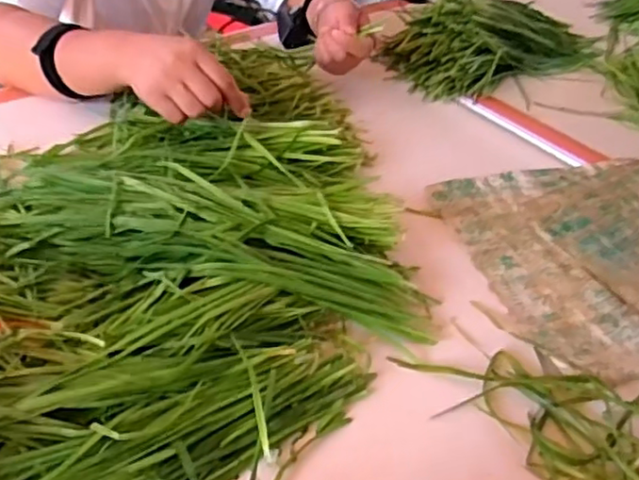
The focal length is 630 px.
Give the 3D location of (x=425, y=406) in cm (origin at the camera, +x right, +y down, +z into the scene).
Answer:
(7.6, 12.0, 45.1)

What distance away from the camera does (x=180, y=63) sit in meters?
0.582

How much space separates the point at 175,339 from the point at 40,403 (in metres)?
0.091

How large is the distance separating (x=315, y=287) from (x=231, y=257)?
0.224 feet

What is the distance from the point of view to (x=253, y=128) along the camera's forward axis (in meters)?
0.634

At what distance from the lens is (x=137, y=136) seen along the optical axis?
64.2cm

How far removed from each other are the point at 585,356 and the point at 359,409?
188 millimetres

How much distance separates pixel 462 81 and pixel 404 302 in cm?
39.2

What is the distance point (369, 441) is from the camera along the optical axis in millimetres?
429

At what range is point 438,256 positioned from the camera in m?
0.569

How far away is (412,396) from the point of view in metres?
0.455

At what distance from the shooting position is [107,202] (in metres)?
0.523

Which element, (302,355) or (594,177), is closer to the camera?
(302,355)

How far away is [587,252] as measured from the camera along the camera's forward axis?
0.587 m

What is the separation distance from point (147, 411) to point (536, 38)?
2.438 ft

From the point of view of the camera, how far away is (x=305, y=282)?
1.608 feet

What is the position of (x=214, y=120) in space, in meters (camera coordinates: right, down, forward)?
(-0.108, -0.123, 0.655)

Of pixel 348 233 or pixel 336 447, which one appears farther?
pixel 348 233

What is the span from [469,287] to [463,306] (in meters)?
0.023

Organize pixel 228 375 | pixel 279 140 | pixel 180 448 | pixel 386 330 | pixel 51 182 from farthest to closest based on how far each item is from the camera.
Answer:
pixel 279 140
pixel 51 182
pixel 386 330
pixel 228 375
pixel 180 448

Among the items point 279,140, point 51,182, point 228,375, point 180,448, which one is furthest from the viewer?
point 279,140

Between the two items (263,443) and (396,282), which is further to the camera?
(396,282)

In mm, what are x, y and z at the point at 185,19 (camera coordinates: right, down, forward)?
(-208, -342, 994)
